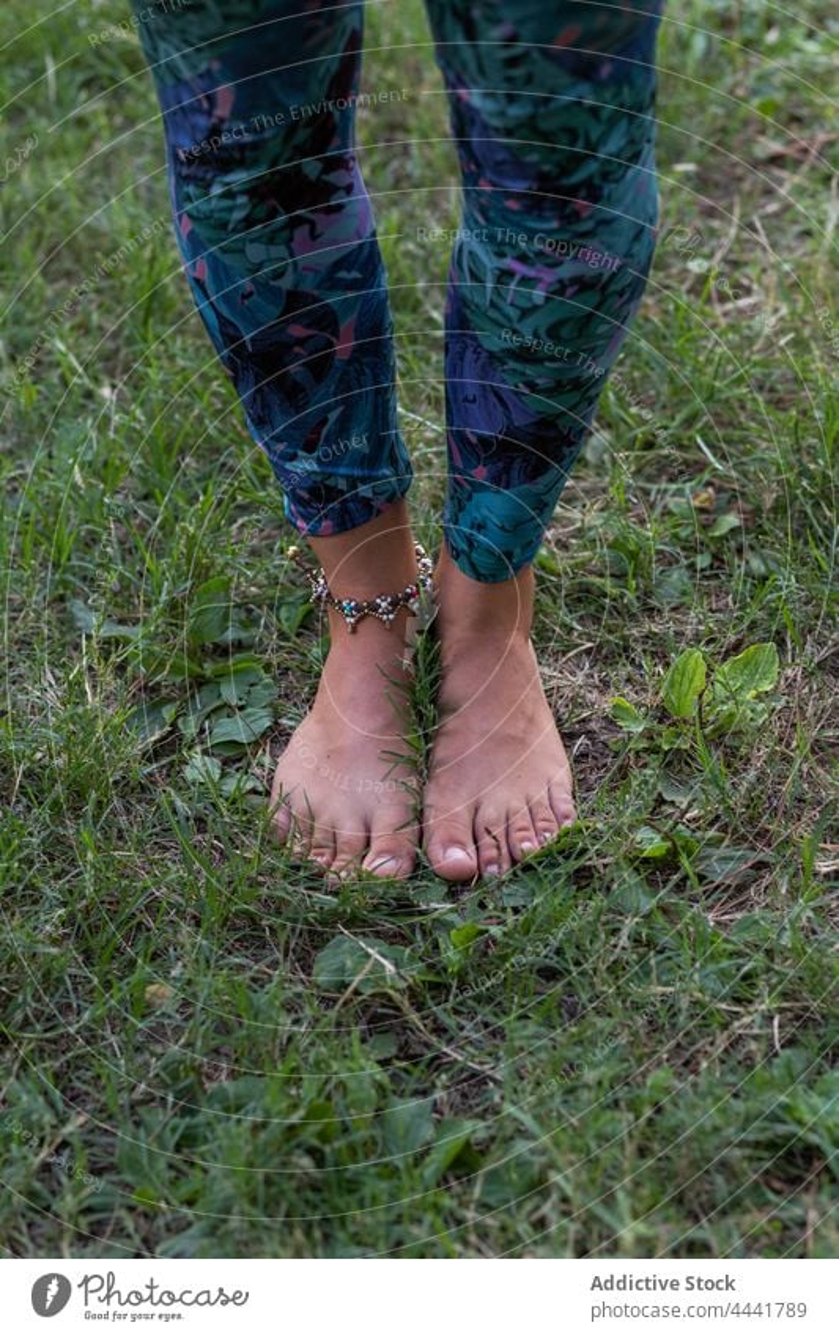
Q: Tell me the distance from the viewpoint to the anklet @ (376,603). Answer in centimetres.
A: ~130.5 centimeters
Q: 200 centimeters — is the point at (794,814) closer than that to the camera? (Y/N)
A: Y
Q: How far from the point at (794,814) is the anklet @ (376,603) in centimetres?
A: ~30.4 centimeters
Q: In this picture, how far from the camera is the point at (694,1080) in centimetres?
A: ~114.9 centimeters
